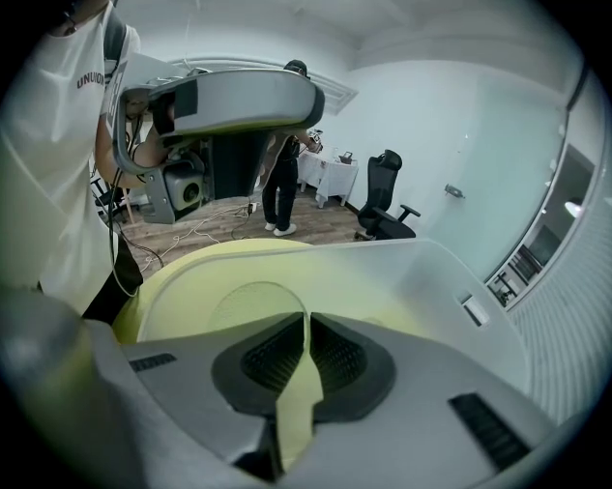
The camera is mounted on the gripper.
> How far away does the surface at (356, 181) sit from the point where this was shot? (Unit: centimeters) Answer in JSON.
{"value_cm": 229}
> Give me the range from the camera to the surface at (314, 233). (Unit: centimeters) Answer in JSON.
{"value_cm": 193}
> From this vantage point, how far off is the surface at (222, 208)? (Unit: centimeters) Answer in JSON.
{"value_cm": 191}
> From this vantage point, how far off is the surface at (368, 172)? (Unit: centimeters) Answer in JSON.
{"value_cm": 119}
> Figure out whether the surface at (223, 215) or the surface at (339, 127) is nearer the camera. Answer in JSON.
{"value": "surface at (223, 215)"}
> Find out if the surface at (343, 171) is farther than 400 centimetres from the camera
Answer in JSON.
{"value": false}
> Please give distance of the surface at (339, 127) from the surface at (368, 172). (Unit: centimeters) Answer in JSON.
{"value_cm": 190}
